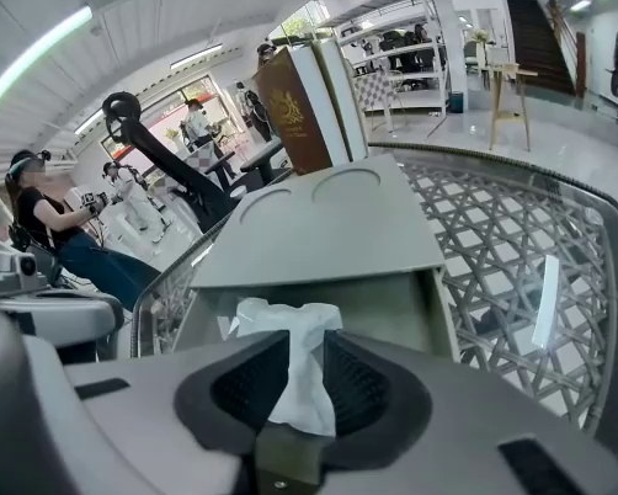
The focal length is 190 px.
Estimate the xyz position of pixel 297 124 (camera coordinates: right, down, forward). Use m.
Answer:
(-0.020, -0.207, 0.278)

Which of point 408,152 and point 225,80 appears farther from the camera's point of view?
point 225,80

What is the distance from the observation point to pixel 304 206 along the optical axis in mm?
205

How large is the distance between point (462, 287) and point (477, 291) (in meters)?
0.014

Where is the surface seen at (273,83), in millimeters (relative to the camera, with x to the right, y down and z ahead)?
(-56, -264, 235)

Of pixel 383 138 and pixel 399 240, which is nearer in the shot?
pixel 399 240

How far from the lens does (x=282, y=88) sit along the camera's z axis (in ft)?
0.760

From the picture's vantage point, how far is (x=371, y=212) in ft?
0.523

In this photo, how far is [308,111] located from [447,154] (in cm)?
24.7

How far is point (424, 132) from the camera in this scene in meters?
1.757

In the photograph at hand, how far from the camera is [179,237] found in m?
2.351

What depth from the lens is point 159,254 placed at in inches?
89.28

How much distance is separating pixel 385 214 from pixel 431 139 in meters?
2.215

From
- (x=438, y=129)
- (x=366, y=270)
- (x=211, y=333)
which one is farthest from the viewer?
(x=438, y=129)

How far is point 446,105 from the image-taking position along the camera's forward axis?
1.877 meters

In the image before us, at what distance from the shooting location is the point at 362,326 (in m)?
0.149

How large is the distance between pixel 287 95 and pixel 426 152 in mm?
263

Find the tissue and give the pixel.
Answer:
[284, 321]
